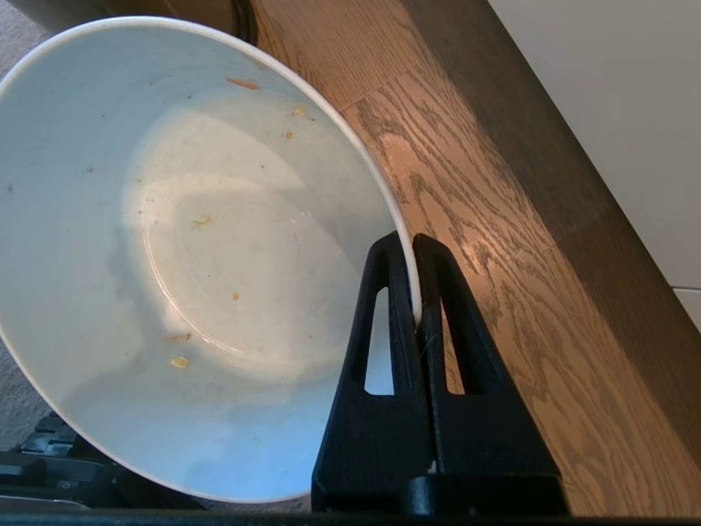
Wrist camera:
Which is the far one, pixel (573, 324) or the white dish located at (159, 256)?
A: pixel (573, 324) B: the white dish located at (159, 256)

A: pixel (573, 324)

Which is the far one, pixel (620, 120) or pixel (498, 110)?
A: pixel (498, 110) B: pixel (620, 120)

A: pixel (498, 110)

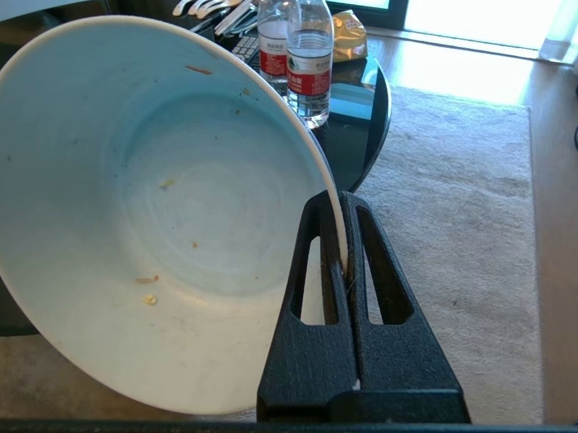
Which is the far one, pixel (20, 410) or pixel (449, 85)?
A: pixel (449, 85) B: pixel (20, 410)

A: pixel (449, 85)

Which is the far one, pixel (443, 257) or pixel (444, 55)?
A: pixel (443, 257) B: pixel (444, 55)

B: pixel (444, 55)

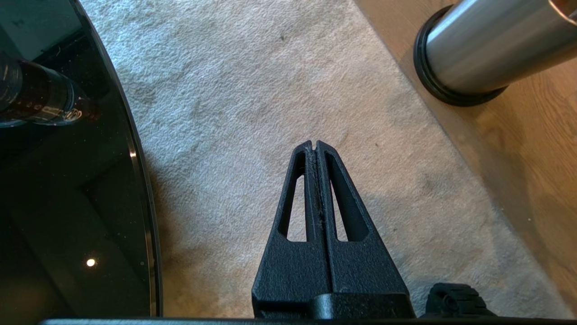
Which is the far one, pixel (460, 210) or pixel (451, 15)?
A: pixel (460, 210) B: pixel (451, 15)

A: pixel (460, 210)

